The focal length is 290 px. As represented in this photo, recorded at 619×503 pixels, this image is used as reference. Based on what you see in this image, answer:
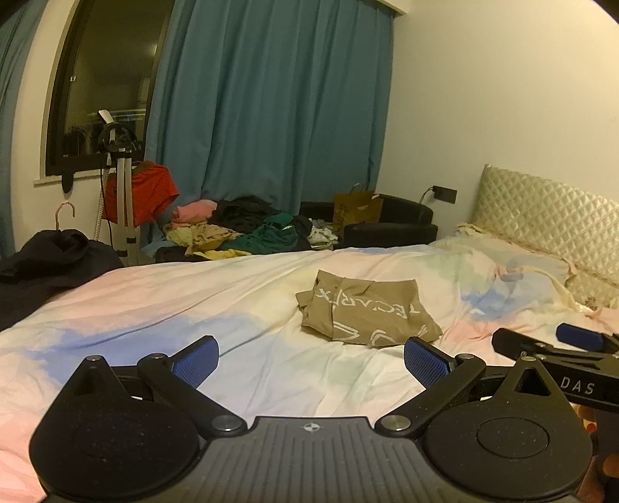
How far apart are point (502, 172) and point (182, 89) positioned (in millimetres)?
1721

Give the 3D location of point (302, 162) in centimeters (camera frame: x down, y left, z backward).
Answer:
(-68.4, 5.6, -175.4)

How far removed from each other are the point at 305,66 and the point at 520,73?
4.334ft

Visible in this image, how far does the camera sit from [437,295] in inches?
28.17

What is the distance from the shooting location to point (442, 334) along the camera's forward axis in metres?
0.557

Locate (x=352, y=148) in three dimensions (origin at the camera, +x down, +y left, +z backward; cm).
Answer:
(-87.0, -29.0, -193.2)

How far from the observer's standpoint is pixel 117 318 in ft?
1.491

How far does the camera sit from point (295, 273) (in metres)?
0.715

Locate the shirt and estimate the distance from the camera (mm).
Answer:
[368,312], 543 mm

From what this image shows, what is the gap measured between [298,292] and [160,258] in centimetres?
92.4

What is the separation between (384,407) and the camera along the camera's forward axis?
0.361 meters

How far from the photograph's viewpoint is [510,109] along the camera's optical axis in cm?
110.8

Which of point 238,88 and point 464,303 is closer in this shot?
point 464,303

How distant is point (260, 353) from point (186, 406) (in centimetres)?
40.6

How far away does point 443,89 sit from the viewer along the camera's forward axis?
1.460 metres

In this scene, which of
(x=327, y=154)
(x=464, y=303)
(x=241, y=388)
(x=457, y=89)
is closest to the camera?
(x=241, y=388)

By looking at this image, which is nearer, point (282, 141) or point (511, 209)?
point (511, 209)

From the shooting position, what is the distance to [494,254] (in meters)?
1.036

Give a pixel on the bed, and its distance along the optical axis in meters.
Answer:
[155, 310], 0.503 meters
